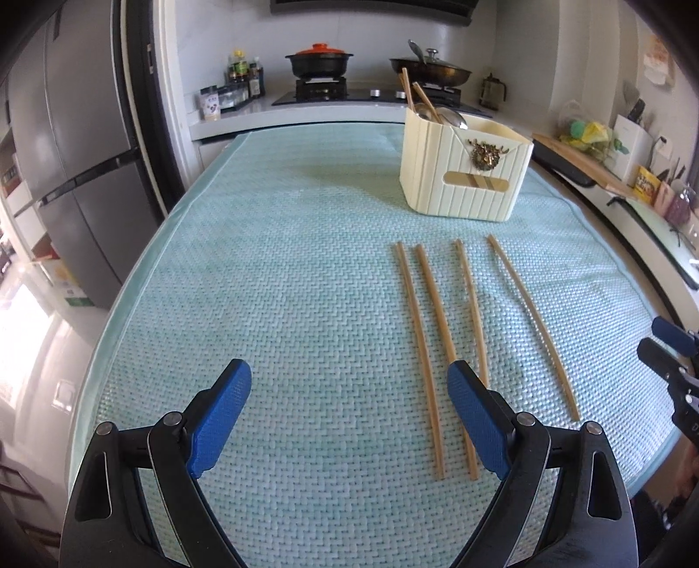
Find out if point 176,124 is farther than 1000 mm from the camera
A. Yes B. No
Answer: B.
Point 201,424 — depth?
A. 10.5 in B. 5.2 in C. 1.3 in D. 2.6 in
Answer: D.
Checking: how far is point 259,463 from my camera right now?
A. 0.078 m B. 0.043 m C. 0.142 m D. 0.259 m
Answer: C.
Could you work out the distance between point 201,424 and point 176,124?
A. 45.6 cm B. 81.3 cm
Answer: B.
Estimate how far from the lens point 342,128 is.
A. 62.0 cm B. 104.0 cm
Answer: A.
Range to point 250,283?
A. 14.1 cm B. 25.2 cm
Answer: B.
